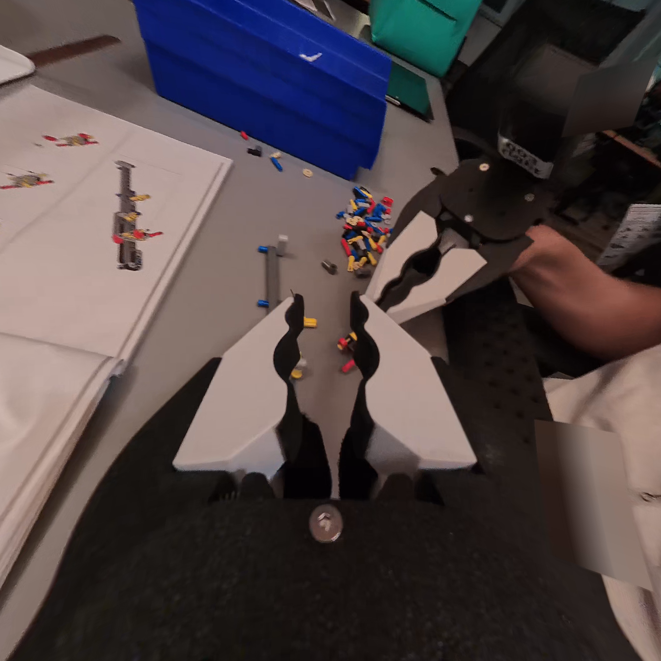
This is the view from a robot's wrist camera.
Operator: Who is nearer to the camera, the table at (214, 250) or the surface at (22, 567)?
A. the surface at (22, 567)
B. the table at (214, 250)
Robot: A.
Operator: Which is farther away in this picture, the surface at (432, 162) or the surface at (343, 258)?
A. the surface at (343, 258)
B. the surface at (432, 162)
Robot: B.
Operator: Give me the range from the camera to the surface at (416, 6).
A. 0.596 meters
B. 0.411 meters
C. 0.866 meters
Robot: C.
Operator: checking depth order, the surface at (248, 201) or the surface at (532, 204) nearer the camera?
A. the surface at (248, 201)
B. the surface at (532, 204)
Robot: B.
